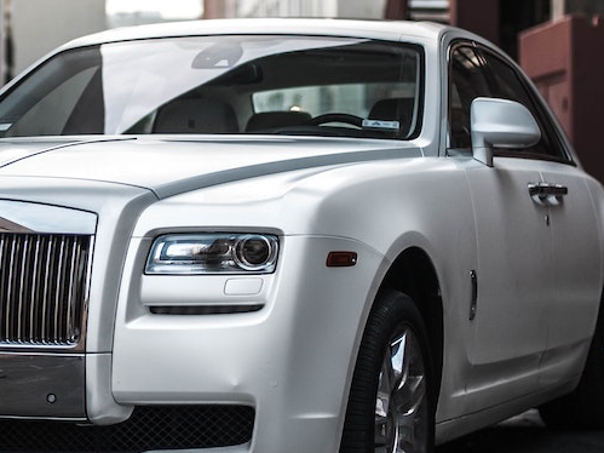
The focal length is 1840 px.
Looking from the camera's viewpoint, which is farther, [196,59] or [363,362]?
[196,59]

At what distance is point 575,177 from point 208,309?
328cm

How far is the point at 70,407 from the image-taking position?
4598 mm

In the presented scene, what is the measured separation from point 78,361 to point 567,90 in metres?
13.7

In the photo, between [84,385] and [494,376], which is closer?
[84,385]

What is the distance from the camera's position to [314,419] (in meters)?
4.65

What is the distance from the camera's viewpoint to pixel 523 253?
255 inches

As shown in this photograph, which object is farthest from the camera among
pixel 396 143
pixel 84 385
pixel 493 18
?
pixel 493 18

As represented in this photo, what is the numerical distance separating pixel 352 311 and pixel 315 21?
211 centimetres

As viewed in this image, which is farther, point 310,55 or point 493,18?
point 493,18

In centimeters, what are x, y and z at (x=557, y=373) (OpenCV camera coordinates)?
(97, 56, 711)

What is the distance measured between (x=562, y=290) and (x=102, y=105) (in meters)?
1.95

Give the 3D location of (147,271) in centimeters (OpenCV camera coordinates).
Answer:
(-39, 11, 463)

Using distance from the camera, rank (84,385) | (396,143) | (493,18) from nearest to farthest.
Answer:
(84,385), (396,143), (493,18)

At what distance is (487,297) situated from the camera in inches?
236

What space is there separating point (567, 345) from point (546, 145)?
846 millimetres

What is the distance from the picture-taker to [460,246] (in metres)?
5.69

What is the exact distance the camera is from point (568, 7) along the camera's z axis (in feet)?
65.8

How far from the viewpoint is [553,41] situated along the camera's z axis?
18397 mm

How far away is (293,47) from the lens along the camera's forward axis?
21.0 ft

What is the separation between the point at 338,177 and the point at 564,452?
8.75 feet

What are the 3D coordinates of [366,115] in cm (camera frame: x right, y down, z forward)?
(21, -37, 612)

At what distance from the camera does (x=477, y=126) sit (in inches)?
241
